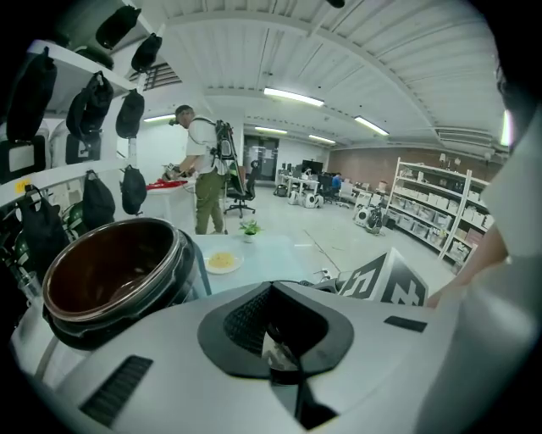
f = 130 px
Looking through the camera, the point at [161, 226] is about nineteen centimetres away.
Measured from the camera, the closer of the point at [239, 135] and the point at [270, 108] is the point at [270, 108].
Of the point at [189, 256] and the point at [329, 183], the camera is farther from the point at [329, 183].
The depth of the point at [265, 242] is fifty-seven centimetres.
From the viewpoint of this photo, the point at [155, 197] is ninety-four centimetres away.
